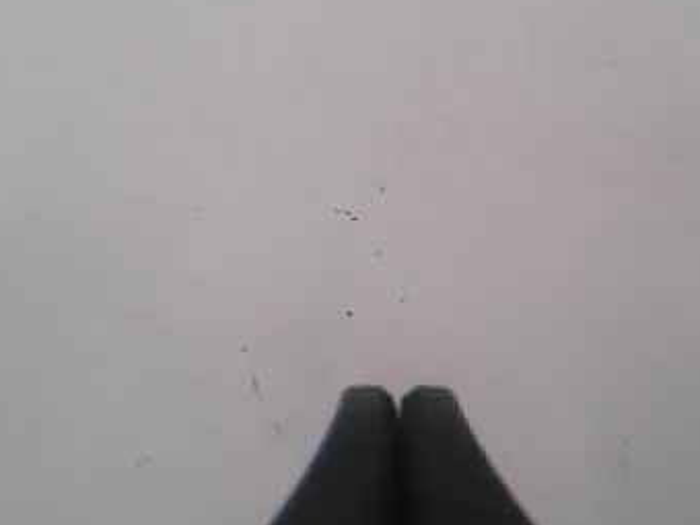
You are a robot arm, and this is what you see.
Depth estimate for the spot at pixel (71, 163), please. Answer in a sentence.
Answer: From the look of it, the spot at pixel (71, 163) is 35.1cm from the camera.
Depth estimate for the spot at pixel (190, 241), please. Answer in a sentence.
Answer: From the look of it, the spot at pixel (190, 241) is 32.1cm from the camera.
Depth estimate for the spot at pixel (278, 318), please. Answer in a sentence.
Answer: From the look of it, the spot at pixel (278, 318) is 29.8cm from the camera.
Depth estimate for the spot at pixel (694, 54), please. Answer in a sentence.
Answer: From the look of it, the spot at pixel (694, 54) is 36.5cm from the camera.
